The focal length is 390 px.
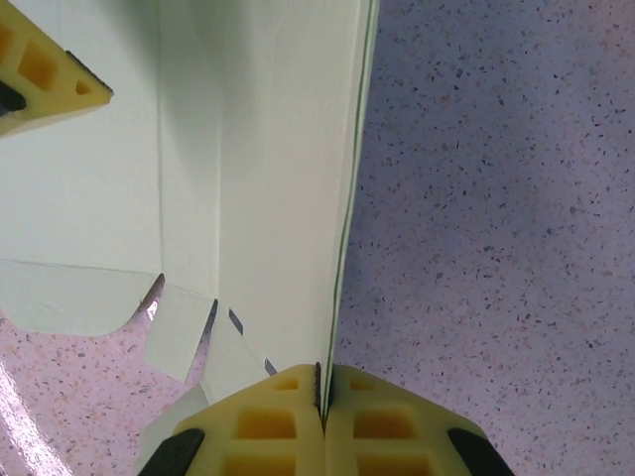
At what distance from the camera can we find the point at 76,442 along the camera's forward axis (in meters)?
0.232

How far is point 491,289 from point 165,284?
0.185 metres

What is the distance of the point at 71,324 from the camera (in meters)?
0.213

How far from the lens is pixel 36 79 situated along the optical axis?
0.104 m

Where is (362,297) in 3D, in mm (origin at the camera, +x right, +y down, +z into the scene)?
(25, 32, 224)

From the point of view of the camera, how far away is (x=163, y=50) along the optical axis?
0.189 m

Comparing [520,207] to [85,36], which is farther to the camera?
[520,207]

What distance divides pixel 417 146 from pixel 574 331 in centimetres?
14.5

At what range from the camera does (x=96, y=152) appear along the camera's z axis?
0.199m

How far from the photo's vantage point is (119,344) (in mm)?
225

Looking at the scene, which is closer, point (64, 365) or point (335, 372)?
point (335, 372)

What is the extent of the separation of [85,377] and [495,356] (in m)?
0.243

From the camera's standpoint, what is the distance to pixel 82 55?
0.193 m

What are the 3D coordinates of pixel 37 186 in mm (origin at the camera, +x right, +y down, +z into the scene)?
(-147, -29, 200)

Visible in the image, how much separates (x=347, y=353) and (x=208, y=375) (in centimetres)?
7.9

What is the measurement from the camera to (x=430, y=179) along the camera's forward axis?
216 mm

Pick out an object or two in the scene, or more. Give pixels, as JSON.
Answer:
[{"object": "box", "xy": [258, 149]}]

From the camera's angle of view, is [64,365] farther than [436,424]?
Yes
